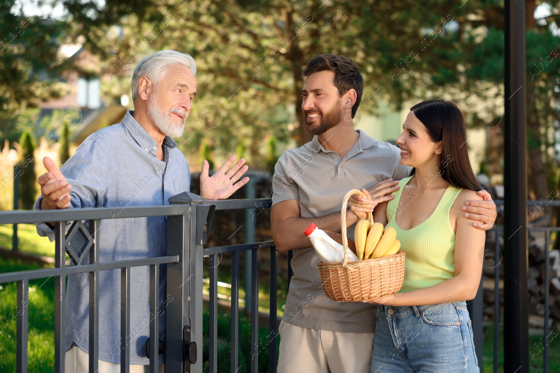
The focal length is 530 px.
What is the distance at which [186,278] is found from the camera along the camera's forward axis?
7.14 feet

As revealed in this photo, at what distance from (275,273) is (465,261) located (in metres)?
1.02

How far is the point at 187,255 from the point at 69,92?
9475mm

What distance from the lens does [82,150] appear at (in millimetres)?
2270

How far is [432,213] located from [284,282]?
5.59 m

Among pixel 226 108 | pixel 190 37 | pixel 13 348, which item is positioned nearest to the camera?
pixel 13 348

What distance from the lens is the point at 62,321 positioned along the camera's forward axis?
1.83 meters

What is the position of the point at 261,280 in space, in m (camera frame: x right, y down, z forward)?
(-0.28, 1.42, 8.02)

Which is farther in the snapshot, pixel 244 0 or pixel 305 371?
pixel 244 0

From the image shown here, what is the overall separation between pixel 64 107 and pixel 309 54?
19.4ft

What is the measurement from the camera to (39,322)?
16.8 feet

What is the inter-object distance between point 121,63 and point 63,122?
10.0 feet

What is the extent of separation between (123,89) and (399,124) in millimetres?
11962

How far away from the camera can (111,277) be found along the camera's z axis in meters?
2.25

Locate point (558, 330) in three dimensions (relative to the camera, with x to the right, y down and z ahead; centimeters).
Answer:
(318, 165, 607)

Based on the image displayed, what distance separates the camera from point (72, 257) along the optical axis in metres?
1.82

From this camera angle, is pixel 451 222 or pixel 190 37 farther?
pixel 190 37

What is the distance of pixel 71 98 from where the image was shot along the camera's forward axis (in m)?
24.5

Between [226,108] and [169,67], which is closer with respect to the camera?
[169,67]

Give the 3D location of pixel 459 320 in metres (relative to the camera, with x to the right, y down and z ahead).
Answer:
(0.71, 0.53, 2.10)

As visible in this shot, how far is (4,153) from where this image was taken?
1202cm

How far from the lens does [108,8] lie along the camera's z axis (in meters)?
8.48

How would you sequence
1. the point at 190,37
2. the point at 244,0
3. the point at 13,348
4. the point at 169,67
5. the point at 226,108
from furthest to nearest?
the point at 226,108 > the point at 190,37 > the point at 244,0 > the point at 13,348 > the point at 169,67
